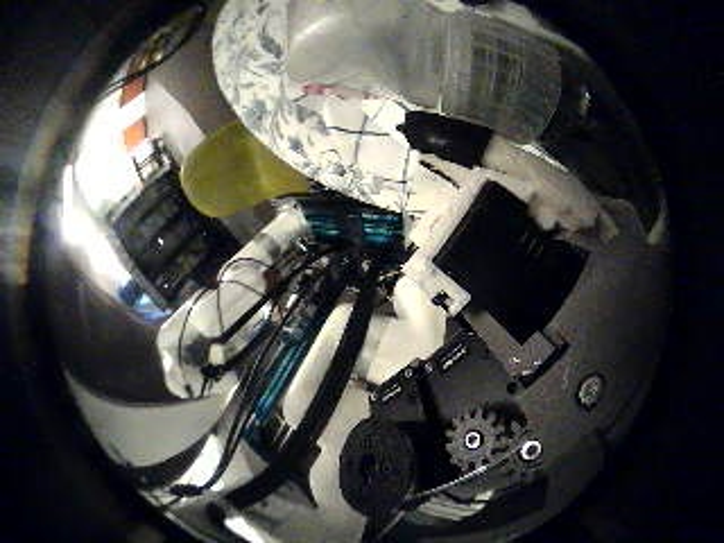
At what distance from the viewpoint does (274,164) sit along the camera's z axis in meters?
0.83

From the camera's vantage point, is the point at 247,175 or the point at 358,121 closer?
the point at 358,121

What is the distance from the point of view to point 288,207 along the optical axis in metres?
0.52

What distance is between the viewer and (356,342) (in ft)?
0.69

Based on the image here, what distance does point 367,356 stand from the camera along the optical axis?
8.33 inches

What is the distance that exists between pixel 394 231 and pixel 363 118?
308 mm

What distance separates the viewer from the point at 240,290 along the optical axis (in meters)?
0.35

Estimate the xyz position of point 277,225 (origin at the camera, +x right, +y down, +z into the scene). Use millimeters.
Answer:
(-261, -135, 506)

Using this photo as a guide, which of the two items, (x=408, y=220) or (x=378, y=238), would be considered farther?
(x=378, y=238)

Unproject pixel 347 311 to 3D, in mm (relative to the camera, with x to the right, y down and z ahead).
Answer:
(-18, 62, 241)

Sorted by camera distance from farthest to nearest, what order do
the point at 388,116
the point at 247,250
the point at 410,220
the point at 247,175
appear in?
the point at 247,175 > the point at 247,250 > the point at 410,220 > the point at 388,116

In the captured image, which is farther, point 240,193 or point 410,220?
point 240,193

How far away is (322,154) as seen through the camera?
28.7cm

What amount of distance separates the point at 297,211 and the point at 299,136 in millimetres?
276

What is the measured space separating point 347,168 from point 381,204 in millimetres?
93

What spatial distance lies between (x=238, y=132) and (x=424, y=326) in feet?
3.45

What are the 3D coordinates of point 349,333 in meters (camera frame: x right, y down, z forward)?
(-0.013, 0.084, 0.210)

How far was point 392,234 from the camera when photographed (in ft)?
1.48

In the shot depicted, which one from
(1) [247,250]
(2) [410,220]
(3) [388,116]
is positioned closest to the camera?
(3) [388,116]

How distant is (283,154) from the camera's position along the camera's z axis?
1.040ft

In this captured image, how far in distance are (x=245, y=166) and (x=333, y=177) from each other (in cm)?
79.0

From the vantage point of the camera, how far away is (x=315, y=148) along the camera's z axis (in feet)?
0.92

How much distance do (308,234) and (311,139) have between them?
0.35m
